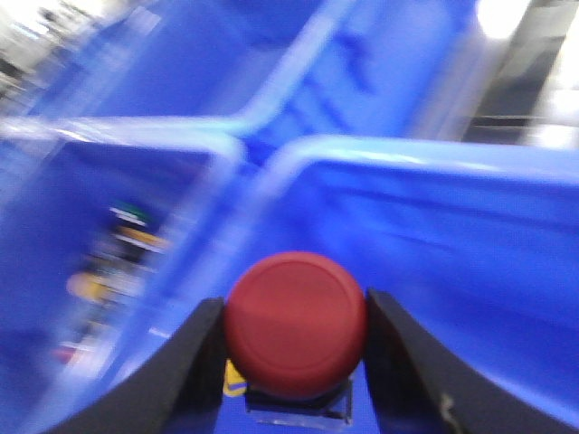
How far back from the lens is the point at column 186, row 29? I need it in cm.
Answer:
70.3 cm.
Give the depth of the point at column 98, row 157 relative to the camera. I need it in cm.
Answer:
50.7 cm.
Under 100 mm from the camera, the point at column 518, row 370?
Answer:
No.
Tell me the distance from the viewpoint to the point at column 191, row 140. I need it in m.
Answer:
0.330 m.
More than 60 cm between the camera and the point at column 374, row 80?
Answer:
No.
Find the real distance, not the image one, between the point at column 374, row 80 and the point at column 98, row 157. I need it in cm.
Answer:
32.0 cm.
